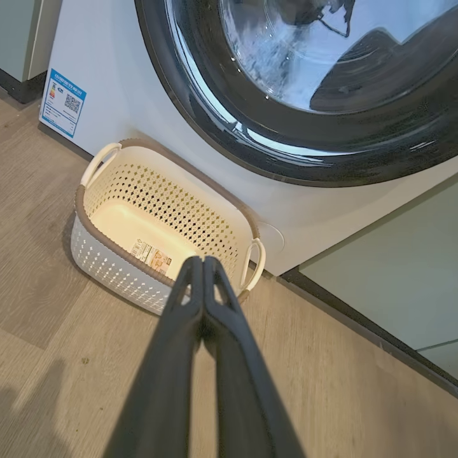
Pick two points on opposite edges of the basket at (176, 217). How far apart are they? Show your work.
Real size ≈ 25.0 cm
Edge pixels: (123, 296), (205, 175)
Size in the image = √((205 − 123)² + (296 − 175)²) = 146 px
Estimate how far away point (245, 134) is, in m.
0.454
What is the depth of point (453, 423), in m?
0.841
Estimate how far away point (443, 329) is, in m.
0.679
